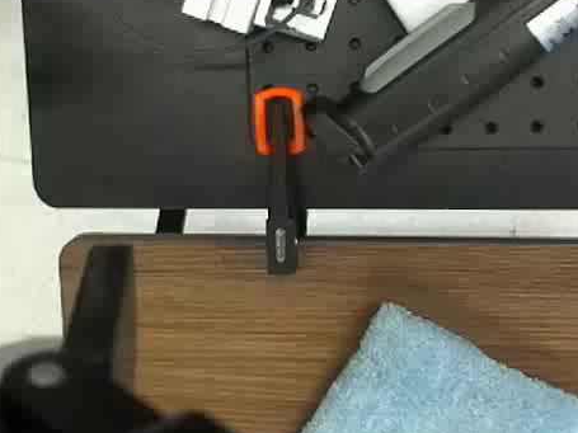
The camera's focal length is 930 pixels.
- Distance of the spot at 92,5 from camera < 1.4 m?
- Yes.
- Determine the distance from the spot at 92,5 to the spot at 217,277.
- Around 0.187 m.
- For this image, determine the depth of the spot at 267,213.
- It's roughly 0.556 m from the lens.
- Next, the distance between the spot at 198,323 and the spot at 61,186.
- Just about 0.125 m.
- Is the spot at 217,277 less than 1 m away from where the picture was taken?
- Yes.
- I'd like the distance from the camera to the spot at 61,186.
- I'd estimate 0.590 m.
